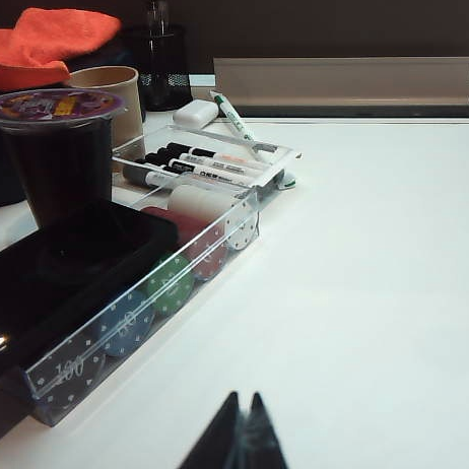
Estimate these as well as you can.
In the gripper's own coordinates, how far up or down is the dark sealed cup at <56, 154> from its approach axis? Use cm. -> down: 2.6
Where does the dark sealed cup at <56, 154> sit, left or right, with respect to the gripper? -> left
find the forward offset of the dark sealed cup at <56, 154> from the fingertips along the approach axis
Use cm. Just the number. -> 22.2
